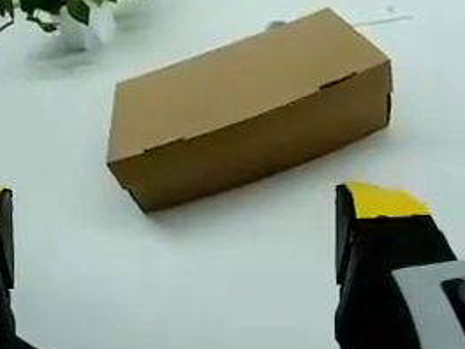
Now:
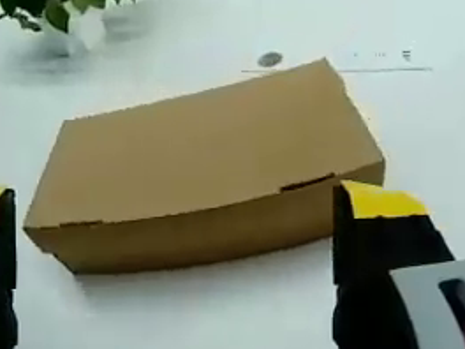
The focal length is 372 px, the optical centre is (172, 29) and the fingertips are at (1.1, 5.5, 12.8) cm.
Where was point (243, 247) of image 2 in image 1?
[289, 157]
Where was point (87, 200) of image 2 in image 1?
[160, 129]
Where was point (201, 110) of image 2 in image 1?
[236, 54]
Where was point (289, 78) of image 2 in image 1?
[300, 24]
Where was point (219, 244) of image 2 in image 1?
[272, 152]
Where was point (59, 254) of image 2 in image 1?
[133, 190]
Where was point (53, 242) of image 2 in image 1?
[131, 175]
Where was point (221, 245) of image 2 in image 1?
[273, 154]
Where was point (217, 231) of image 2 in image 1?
[271, 138]
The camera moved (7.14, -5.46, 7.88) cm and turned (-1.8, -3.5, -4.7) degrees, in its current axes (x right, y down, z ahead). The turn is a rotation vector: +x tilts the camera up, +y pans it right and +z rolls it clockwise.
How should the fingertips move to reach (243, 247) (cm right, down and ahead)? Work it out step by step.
Same point in image 1: (289, 157)
Lens distortion: too large to triangulate
Depth by eye ~ 26.6 cm
Right of the camera ~ 5.9 cm
Down from the camera ~ 18.1 cm
Offset = (right, down, depth) - fingertips = (5.9, 18.1, 26.6) - (1.1, 5.5, 12.8) = (4.8, 12.6, 13.8) cm
Would the fingertips close on that exact spot? no
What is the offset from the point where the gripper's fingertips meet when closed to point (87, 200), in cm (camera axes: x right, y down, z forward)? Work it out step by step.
Same point in image 1: (160, 129)
Lens distortion: too large to triangulate
Depth by eye ~ 28.0 cm
Right of the camera ~ -7.1 cm
Down from the camera ~ 14.2 cm
Offset = (right, down, depth) - fingertips = (-7.1, 14.2, 28.0) - (1.1, 5.5, 12.8) = (-8.2, 8.7, 15.2) cm
Would the fingertips close on that exact spot? no
